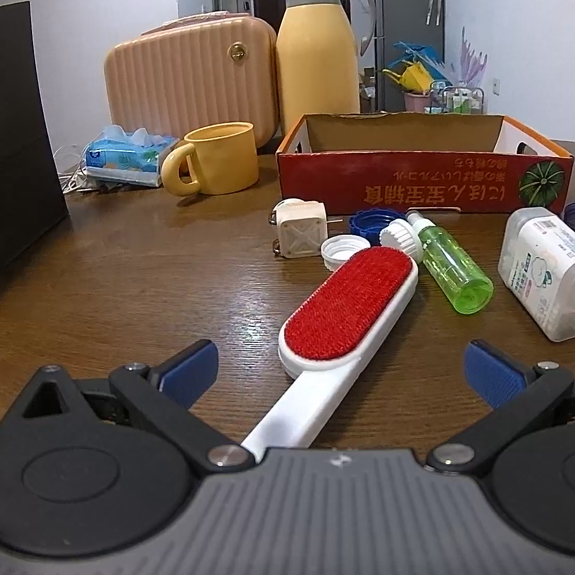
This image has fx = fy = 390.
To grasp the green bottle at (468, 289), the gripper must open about 3.1 centimetres.
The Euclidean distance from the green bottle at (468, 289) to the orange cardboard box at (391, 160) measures 17.2 centimetres.
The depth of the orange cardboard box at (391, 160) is 37.8 centimetres.
